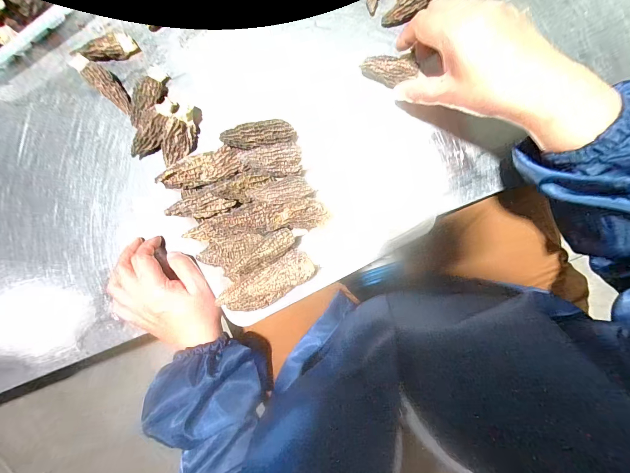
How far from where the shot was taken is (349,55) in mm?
407

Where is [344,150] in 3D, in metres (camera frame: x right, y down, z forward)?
(0.043, -0.126, 0.436)

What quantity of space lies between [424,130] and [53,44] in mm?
517

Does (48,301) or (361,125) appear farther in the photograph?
(48,301)

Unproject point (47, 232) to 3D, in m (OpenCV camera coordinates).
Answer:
(-0.355, -0.005, 0.396)

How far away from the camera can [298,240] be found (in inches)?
14.41

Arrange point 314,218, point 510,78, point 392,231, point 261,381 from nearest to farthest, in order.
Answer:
point 510,78 → point 314,218 → point 261,381 → point 392,231

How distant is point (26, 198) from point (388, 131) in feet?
1.659

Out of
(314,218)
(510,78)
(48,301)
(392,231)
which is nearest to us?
(510,78)

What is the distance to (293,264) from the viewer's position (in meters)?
0.308

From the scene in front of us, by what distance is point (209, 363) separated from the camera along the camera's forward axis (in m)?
0.326

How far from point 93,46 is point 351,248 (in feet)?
1.332

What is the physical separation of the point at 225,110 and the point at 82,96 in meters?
0.186

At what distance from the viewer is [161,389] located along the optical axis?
0.323 meters

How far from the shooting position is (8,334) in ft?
1.470

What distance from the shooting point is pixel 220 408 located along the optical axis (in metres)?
0.326

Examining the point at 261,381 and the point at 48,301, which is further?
the point at 48,301

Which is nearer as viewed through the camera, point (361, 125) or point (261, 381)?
point (261, 381)

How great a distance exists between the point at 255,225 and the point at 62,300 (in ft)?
1.736

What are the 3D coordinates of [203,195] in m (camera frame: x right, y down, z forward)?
(-0.122, -0.044, 0.326)

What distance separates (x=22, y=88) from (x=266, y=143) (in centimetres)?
37.5

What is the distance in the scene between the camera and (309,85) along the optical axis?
1.377 ft

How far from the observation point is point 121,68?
38.1 centimetres
